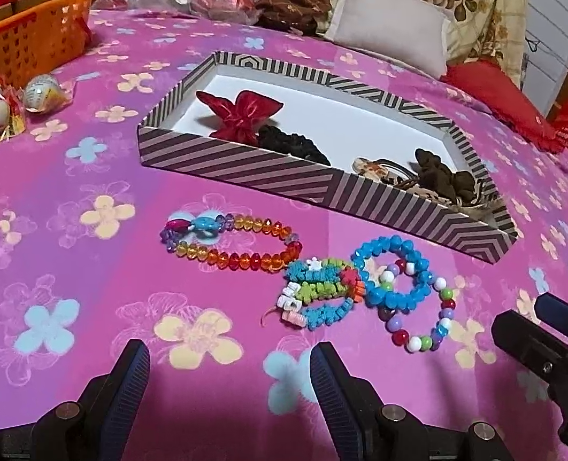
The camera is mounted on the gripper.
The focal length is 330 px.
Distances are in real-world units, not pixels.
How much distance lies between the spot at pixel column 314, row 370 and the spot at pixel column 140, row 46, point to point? ~57.8cm
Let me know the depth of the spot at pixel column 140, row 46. ~47.2cm
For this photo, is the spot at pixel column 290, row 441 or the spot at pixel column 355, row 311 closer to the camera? the spot at pixel column 290, row 441
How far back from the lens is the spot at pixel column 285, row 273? ~20.1cm
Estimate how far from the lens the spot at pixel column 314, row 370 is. ~11.2cm
